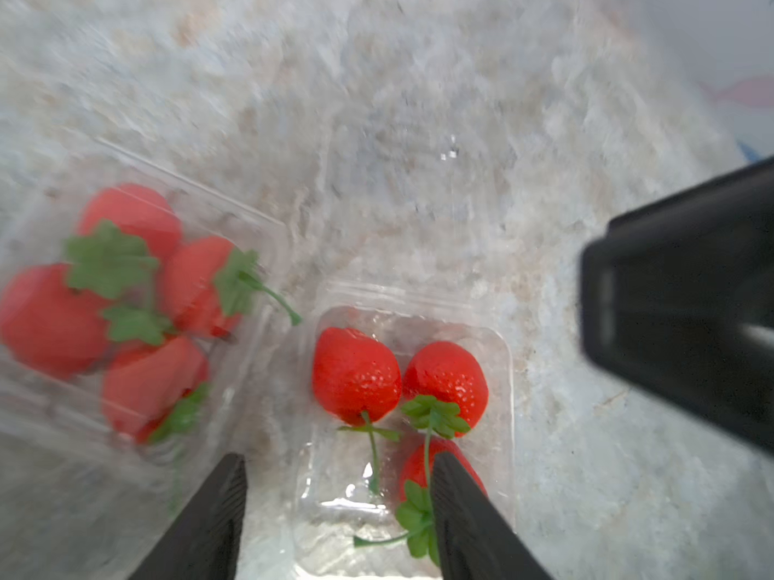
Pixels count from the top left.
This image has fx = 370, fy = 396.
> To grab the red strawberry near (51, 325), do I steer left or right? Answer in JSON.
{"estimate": "left"}
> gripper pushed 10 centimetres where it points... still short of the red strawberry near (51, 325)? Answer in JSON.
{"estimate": false}
